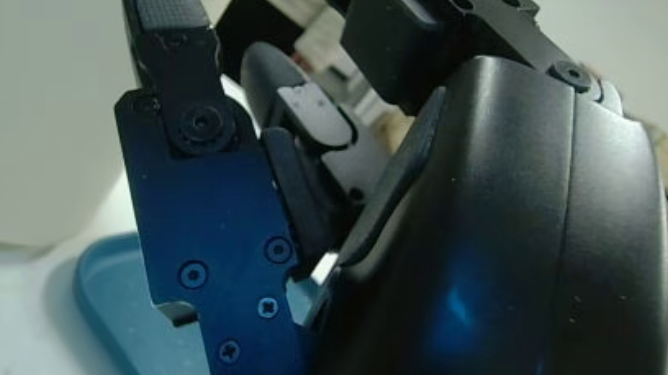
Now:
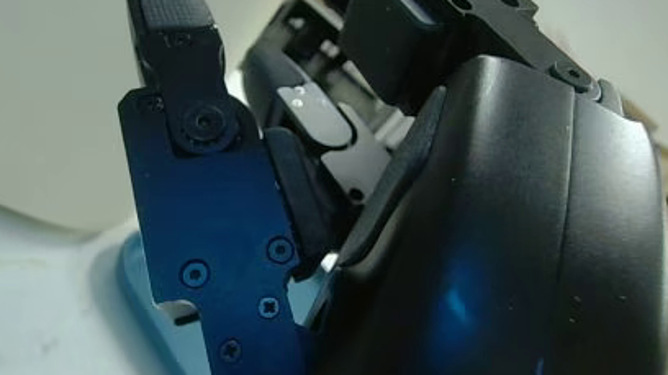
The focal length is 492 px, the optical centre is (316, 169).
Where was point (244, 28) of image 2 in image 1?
hidden
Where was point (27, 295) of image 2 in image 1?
out of view
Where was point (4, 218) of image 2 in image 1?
out of view
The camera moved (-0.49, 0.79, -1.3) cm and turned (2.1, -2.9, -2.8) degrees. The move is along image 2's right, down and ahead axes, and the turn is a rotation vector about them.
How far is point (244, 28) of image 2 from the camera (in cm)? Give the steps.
Match in image 1: hidden, so can't triangulate
Depth ≈ 23.2 cm
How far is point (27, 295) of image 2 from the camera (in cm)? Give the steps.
Match in image 1: out of view, so can't triangulate
Depth ≈ 22.0 cm
